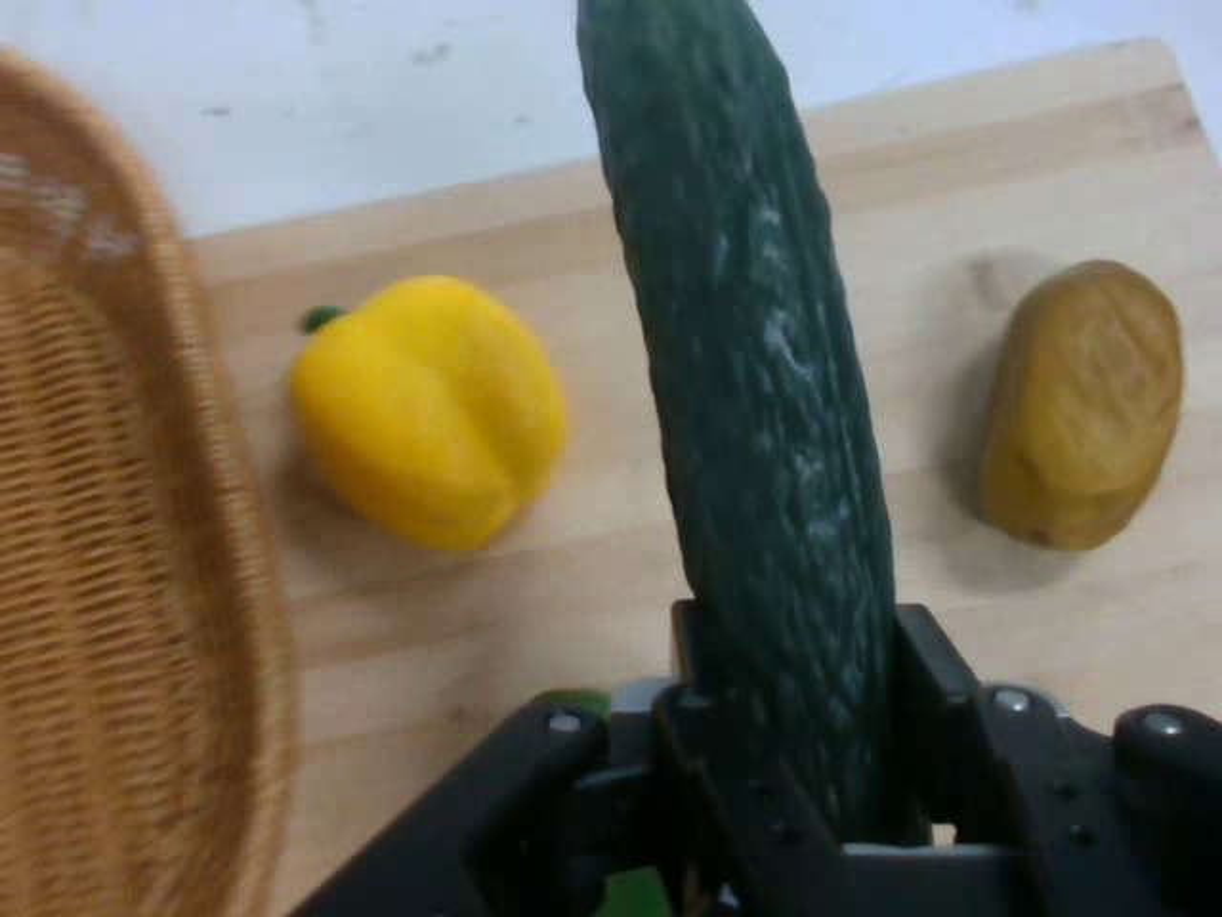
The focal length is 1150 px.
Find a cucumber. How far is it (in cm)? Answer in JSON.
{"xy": [755, 383], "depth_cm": 15.1}
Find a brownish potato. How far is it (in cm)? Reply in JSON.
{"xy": [1079, 405], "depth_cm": 33.0}
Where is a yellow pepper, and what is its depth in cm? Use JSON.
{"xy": [430, 405], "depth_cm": 32.5}
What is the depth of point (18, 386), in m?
0.393
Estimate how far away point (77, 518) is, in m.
0.382
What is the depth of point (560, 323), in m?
0.403
